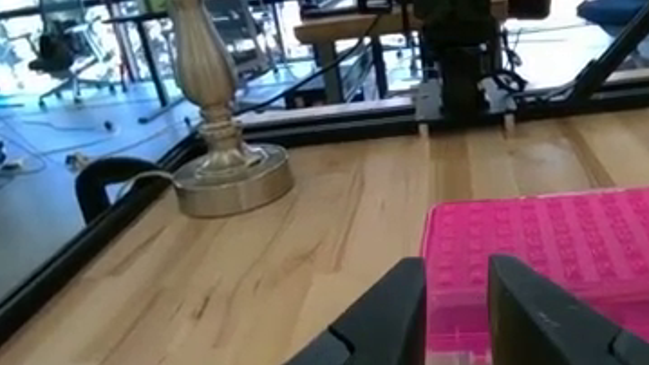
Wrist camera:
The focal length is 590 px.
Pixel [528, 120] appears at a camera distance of 71.8 cm.
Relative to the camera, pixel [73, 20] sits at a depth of 441.7 cm.
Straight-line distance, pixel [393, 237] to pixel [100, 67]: 448.7 cm.
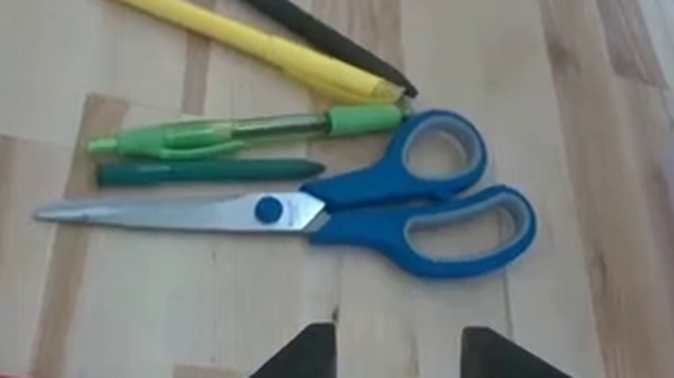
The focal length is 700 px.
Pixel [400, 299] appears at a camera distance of 27.0 cm.
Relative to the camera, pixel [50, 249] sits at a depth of 23.1 cm.
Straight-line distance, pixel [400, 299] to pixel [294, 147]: 7.4 cm.
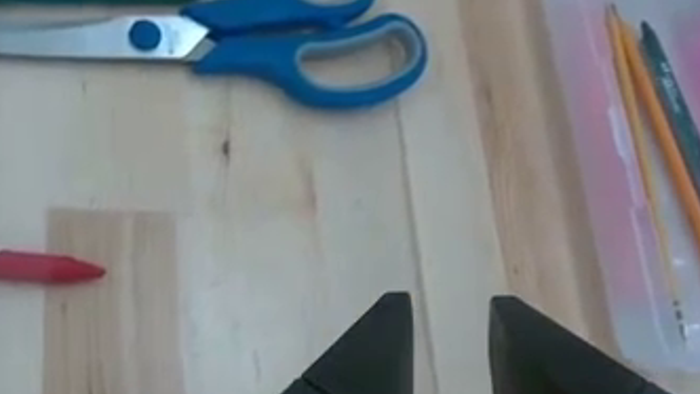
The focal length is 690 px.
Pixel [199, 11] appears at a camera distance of 24.3 cm.
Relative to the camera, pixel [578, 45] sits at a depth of 33.2 cm.
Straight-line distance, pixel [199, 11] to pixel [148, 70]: 2.8 cm.
